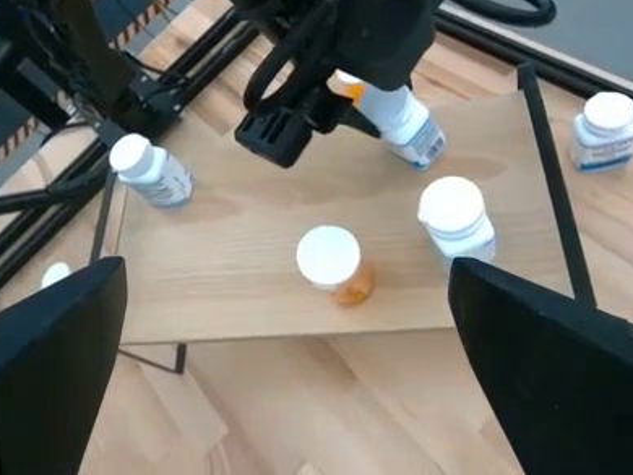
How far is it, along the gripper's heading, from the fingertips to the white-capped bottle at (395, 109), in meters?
Approx. 0.281 meters

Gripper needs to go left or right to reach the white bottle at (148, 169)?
Left

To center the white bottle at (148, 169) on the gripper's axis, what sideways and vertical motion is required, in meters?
Left: 0.101 meters, down: 0.102 meters

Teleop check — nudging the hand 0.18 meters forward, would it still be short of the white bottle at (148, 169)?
Yes

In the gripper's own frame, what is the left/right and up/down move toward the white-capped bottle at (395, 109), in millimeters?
Right: 98 millimeters, down: 27 millimeters

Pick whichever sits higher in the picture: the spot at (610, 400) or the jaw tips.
The jaw tips

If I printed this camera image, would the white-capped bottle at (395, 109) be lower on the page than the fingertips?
No

